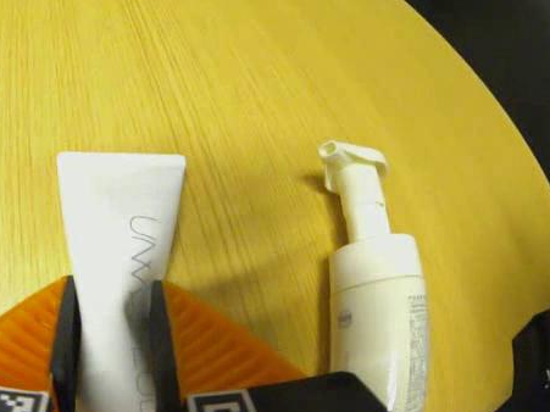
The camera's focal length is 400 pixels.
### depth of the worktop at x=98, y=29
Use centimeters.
Approximately 21.7 cm

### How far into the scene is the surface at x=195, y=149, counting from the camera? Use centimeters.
Approximately 20.4 cm

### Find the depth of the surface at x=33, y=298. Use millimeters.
Approximately 114 mm

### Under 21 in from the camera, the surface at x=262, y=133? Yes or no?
Yes

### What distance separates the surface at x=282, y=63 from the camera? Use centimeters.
Approximately 27.8 cm

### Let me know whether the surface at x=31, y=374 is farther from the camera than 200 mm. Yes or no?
No

